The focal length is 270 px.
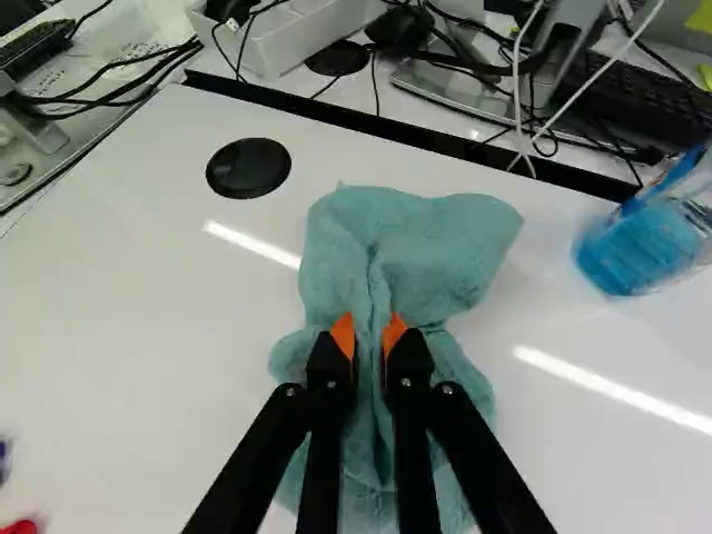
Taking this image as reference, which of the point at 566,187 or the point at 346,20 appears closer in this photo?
the point at 566,187

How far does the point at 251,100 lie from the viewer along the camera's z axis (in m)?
0.349

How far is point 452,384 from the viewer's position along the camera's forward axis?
12.5cm

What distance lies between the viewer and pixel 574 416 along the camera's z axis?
18.5 cm

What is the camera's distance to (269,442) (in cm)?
10.1

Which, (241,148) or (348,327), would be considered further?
(241,148)

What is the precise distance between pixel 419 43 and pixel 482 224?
33.0 cm

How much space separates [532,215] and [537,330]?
11.7 cm

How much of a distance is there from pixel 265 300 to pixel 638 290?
29.8cm

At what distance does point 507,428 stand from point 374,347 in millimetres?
127

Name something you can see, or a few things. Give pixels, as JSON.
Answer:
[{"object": "soft blue-green towel", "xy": [429, 251]}]

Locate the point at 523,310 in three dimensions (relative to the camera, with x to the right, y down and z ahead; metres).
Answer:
(0.131, 0.028, 0.218)

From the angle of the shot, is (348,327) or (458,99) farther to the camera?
(458,99)

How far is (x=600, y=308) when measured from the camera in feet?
0.719

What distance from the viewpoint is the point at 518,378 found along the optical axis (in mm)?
196

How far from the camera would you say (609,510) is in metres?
0.161

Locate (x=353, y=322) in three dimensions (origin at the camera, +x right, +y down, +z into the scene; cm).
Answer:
(-0.7, 2.4, 14.3)

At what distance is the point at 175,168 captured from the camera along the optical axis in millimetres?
286
